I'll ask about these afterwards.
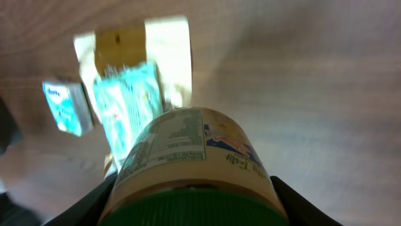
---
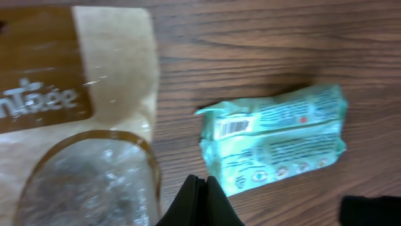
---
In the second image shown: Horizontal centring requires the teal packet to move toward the left.
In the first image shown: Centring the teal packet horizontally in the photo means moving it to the right.
